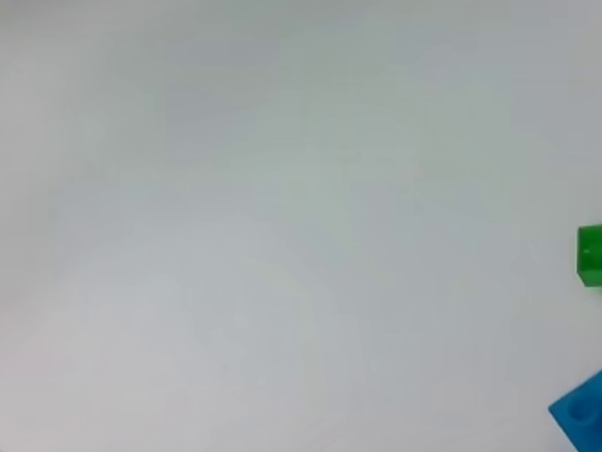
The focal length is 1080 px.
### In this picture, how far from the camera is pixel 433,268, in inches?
~13.7 in.

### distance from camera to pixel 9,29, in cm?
~53.2 cm.

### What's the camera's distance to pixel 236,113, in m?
~0.426 m.

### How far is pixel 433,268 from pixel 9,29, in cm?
~28.4 cm.

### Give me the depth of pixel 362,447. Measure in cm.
~32.7 cm.

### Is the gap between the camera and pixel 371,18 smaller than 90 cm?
Yes.

